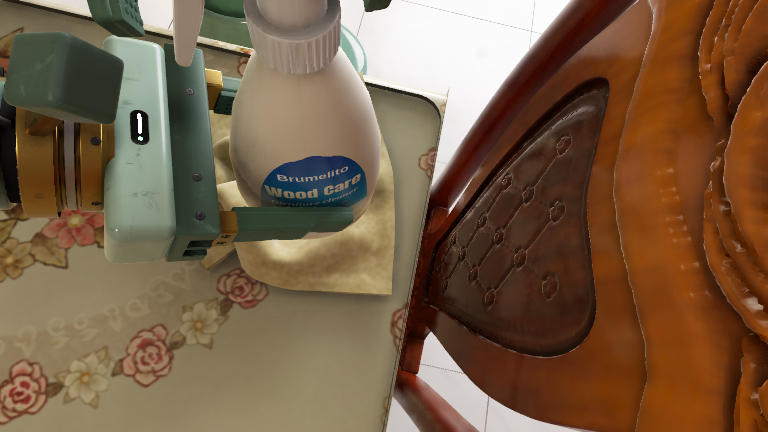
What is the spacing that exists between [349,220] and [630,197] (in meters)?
0.17

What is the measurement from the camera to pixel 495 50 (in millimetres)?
1489

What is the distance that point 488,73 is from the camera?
1.45 m

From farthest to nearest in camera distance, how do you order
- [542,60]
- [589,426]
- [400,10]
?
1. [400,10]
2. [542,60]
3. [589,426]

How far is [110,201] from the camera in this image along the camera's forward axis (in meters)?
0.19

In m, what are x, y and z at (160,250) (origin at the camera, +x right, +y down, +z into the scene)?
(-0.111, 0.017, 0.211)

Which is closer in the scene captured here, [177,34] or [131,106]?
[177,34]

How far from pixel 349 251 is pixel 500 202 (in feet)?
0.52

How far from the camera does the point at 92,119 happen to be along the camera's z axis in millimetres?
141

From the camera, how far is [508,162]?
44.5 cm

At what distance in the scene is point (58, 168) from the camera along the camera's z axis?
183 mm

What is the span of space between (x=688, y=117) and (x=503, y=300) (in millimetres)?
191

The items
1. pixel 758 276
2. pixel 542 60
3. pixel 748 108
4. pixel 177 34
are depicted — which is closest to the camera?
pixel 177 34

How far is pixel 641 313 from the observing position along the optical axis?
0.22 m

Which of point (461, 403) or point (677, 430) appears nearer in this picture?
point (677, 430)

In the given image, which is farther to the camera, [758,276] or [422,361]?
[422,361]

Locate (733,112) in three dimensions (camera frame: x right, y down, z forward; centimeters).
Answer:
(17.0, -5.0, 20.7)

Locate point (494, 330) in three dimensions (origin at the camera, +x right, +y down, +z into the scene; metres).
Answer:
(0.096, 0.099, 0.368)

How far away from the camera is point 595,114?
32.2cm

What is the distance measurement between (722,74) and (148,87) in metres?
0.29

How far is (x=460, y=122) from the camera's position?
138.1cm

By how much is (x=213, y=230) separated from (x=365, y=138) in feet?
0.30

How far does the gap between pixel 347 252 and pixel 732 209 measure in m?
0.29
